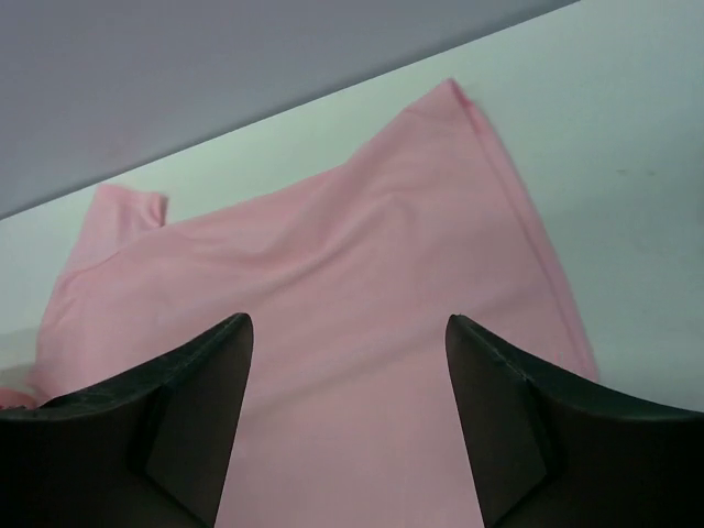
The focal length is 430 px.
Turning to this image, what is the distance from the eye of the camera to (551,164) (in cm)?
33.4

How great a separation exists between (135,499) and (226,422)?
4.9 centimetres

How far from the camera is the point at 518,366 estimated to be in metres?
0.093

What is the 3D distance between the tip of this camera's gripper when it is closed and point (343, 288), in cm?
22.7

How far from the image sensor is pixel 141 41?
1.284ft

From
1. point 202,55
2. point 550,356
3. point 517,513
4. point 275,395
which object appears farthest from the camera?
point 202,55

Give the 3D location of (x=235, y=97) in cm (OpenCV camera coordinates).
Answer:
(-12.3, -17.9, 46.7)

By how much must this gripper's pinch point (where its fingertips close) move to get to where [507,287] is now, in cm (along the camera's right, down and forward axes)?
(12.0, 0.0, 17.0)

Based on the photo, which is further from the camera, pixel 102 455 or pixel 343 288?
pixel 343 288

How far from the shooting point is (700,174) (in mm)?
289

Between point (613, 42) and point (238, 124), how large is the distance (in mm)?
379

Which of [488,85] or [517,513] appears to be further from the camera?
[488,85]

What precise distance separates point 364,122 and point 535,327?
0.812 feet

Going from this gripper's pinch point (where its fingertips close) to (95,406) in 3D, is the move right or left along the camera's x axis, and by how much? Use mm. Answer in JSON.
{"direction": "left", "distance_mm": 39}

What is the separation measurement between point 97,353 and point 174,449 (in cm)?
47.6

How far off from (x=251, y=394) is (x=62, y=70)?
14.30 inches

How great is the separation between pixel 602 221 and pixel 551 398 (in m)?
0.279

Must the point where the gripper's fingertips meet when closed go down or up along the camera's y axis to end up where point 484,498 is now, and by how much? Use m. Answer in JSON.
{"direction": "down", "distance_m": 0.040}

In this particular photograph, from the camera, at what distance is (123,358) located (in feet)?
1.532

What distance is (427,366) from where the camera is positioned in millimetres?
327

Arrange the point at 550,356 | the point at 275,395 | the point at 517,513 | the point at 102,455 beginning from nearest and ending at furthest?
the point at 102,455 < the point at 517,513 < the point at 550,356 < the point at 275,395

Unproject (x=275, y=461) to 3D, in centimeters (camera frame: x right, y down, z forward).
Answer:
(-6.1, 16.4, 35.6)

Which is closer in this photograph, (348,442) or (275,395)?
(348,442)

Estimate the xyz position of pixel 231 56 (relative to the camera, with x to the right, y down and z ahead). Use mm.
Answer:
(-114, -198, 414)

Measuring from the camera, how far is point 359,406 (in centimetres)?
34.0

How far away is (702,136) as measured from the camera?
0.969 feet

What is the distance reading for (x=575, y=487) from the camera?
0.063m
